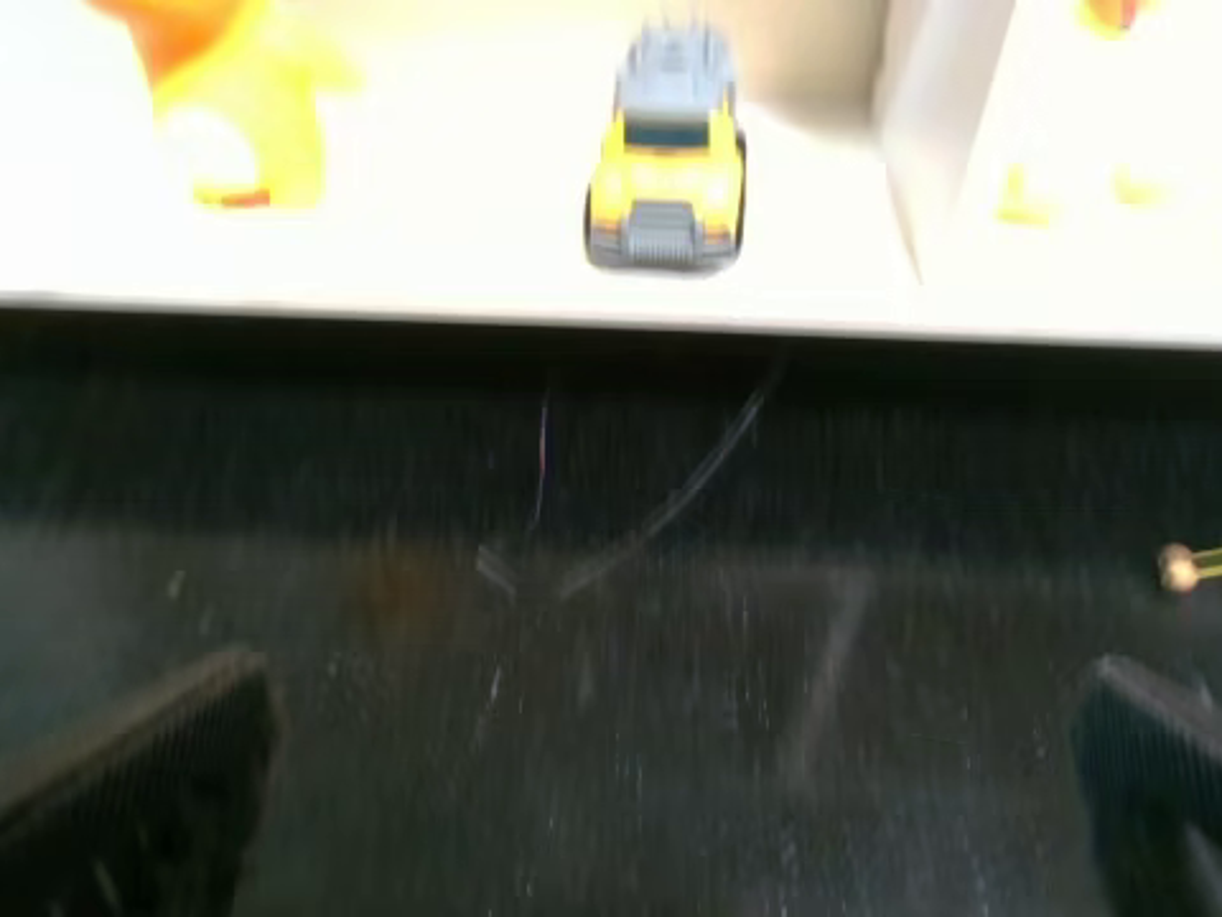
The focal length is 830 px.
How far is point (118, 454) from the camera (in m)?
0.394
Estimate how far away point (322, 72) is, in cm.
33.7
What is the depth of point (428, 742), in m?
0.295
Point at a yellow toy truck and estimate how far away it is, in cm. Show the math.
Position in the image: (668, 187)
Edges: (604, 146), (744, 146)
Span in the image = 744 - 604 = 140 px
True span ≈ 5.4 cm
Distance = focal length * true span / span in the image = 830 * 5.4 / 140 = 32.0 cm
